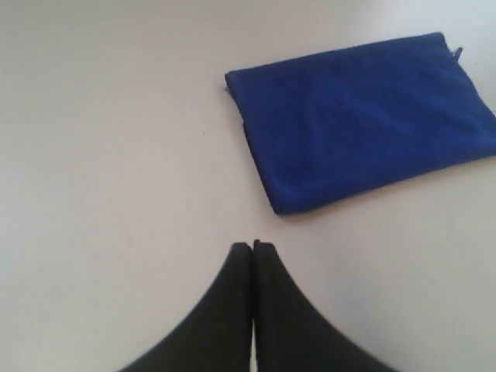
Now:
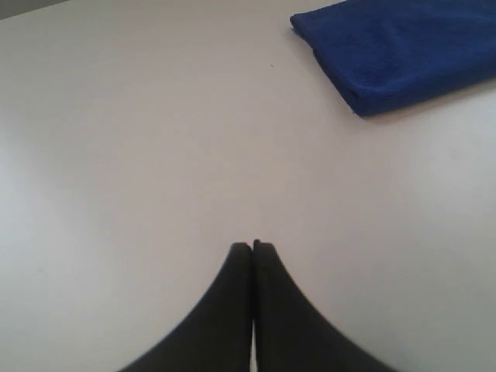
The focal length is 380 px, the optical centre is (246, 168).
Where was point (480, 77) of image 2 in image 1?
[371, 185]
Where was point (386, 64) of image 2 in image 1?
[302, 160]
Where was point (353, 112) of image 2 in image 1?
[271, 207]
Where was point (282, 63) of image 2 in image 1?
[214, 132]
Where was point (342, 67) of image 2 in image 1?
[267, 156]
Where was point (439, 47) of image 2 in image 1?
[346, 148]
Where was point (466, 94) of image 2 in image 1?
[357, 199]
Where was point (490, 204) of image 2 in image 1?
[355, 316]
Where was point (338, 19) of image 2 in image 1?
[268, 91]
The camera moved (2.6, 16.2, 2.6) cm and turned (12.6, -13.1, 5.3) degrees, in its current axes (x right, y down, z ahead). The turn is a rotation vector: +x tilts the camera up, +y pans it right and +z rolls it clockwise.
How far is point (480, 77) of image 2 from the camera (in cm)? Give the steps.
Match in image 1: (371, 185)
Lens distortion: small
Corrected for the turn = (371, 185) rotated by (-12.6, 13.1, -5.3) degrees = (489, 260)
Disparity in y = 260 - 77 = 183 px
Pixels from centre = 260 - 168 = 92 px
Depth = (focal length * move down - pixels from centre * move ahead) / disparity = (380 * 16.2 - 92 * 2.6) / 183 = (6156 - 239.2) / 183 = 5916.8 / 183 = 32.3 cm
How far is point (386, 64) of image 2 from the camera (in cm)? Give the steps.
Match in image 1: (302, 160)
Lens distortion: small
Corrected for the turn = (302, 160) rotated by (-12.6, 13.1, -5.3) degrees = (401, 237)
Disparity in y = 237 - 64 = 173 px
Pixels from centre = 237 - 168 = 69 px
Depth = (focal length * move down - pixels from centre * move ahead) / disparity = (380 * 16.2 - 69 * 2.6) / 173 = (6156 - 179.4) / 173 = 5976.6 / 173 = 34.5 cm
